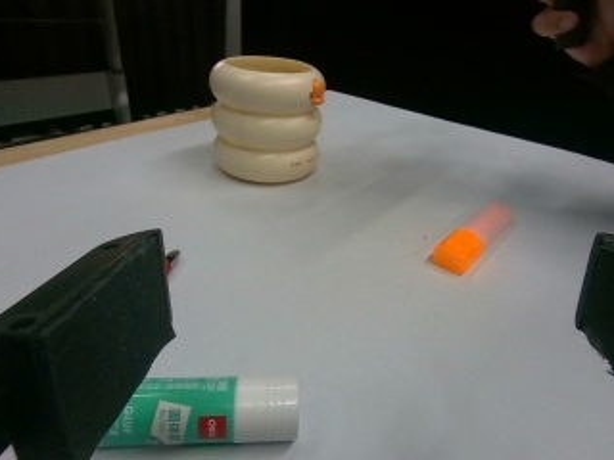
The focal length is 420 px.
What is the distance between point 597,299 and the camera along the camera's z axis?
76mm

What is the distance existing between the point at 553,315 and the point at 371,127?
0.384 metres

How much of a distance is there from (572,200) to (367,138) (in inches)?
9.69

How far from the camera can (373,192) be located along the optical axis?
397 mm

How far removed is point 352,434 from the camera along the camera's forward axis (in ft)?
0.593

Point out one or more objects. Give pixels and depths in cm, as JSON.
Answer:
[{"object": "highlighter", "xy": [472, 238], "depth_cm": 30.1}, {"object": "glue stick", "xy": [206, 409], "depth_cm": 16.3}, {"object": "holder", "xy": [267, 119], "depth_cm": 36.1}]

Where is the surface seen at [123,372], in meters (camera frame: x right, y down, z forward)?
(-0.031, 0.024, 0.072)

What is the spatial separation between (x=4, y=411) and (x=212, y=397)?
116mm

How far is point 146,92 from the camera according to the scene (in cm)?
238.2

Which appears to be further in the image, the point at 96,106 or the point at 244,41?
the point at 96,106

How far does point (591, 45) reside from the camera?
12.72 inches

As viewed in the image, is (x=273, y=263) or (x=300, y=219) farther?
(x=300, y=219)

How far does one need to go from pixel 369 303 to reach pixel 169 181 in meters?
0.228

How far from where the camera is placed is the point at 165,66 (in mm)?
2404

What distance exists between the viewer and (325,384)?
203 mm

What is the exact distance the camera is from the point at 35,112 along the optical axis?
1628 mm

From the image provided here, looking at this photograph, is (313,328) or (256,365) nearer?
(256,365)

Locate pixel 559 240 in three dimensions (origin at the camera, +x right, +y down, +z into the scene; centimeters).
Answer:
(21.6, 0.9, 34.1)
